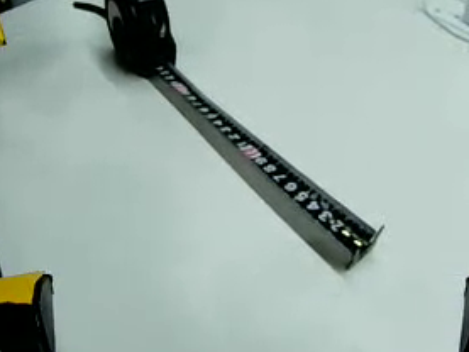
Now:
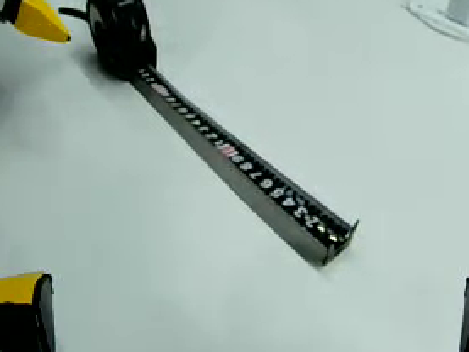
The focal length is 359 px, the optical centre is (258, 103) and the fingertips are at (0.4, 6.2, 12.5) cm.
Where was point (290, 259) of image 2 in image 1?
[310, 262]
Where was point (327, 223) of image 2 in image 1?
[352, 228]
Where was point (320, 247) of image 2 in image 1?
[345, 252]
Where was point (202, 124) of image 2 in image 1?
[224, 124]
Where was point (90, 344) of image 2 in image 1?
[93, 340]
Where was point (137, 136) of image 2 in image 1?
[154, 133]
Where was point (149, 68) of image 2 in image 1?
[168, 65]
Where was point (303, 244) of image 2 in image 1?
[327, 248]
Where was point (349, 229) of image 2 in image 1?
[374, 233]
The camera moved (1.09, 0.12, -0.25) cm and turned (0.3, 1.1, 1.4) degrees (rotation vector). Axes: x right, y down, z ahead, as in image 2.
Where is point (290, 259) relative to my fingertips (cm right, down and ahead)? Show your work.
Same point in image 1: (310, 262)
Lens distortion: too large to triangulate
Depth by eye ≈ 18.9 cm
Right of the camera ≈ 1.8 cm
Down from the camera ≈ 8.8 cm
From the fingertips = (right, down, depth) − fingertips = (1.8, 8.8, 18.9) − (0.4, 6.2, 12.5) = (1.4, 2.6, 6.4) cm
Between the fingers? no
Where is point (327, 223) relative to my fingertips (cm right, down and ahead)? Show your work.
Same point in image 1: (352, 228)
Lens distortion: too large to triangulate
Depth by eye ≈ 19.2 cm
Right of the camera ≈ 3.9 cm
Down from the camera ≈ 6.8 cm
From the fingertips = (right, down, depth) − fingertips = (3.9, 6.8, 19.2) − (0.4, 6.2, 12.5) = (3.5, 0.6, 6.7) cm
Between the fingers? no
